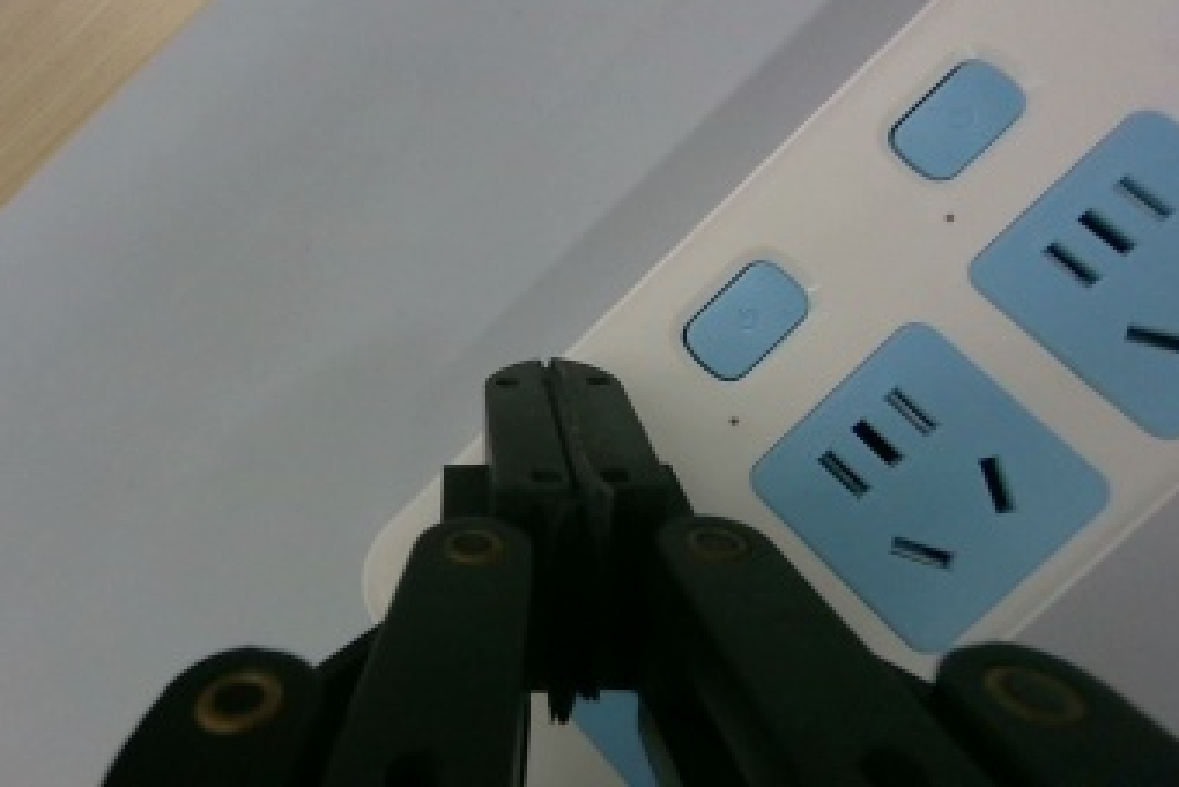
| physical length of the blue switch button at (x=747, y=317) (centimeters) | 2 |
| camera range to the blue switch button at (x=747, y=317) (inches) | 4 |
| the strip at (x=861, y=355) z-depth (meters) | 0.11 |
